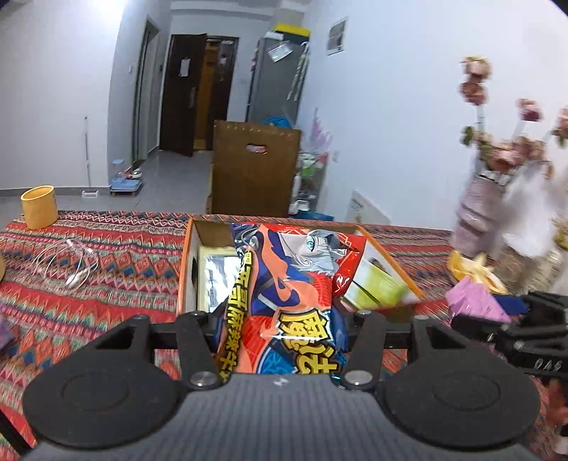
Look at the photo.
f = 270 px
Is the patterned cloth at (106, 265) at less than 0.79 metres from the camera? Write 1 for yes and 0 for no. 1
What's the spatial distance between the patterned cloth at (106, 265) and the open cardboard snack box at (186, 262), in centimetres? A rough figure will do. 19 centimetres
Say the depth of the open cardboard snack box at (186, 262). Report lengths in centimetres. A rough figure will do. 33 centimetres
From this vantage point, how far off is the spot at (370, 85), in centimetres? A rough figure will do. 140 centimetres
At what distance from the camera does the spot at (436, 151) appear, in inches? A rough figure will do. 37 inches
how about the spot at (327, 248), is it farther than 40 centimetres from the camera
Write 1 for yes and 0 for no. 0
